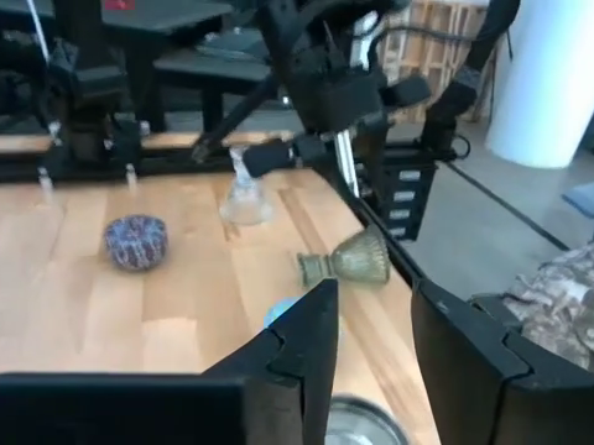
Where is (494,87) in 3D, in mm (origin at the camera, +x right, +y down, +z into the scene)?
(1824, -1253, 3533)

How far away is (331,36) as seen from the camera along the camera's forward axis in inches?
13.68

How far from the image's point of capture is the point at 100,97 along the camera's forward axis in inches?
21.65

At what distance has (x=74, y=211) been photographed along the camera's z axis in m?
0.555

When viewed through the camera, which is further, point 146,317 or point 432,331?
point 146,317

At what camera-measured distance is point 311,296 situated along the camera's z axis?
90 millimetres

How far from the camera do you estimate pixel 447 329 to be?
0.249ft

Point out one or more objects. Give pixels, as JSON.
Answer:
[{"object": "clear glass holder", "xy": [243, 199]}]

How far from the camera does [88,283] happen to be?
1.447 ft

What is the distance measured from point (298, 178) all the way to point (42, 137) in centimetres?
43.4

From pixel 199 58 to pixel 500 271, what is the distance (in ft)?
5.681

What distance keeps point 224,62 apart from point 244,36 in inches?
12.44

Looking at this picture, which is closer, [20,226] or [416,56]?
[20,226]

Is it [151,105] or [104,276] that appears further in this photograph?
[151,105]

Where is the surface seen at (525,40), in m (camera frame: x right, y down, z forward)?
(1.861, -1.491, 3.088)

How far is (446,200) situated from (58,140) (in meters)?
2.410

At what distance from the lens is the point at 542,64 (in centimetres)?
302.0

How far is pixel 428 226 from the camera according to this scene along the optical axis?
231.8 centimetres
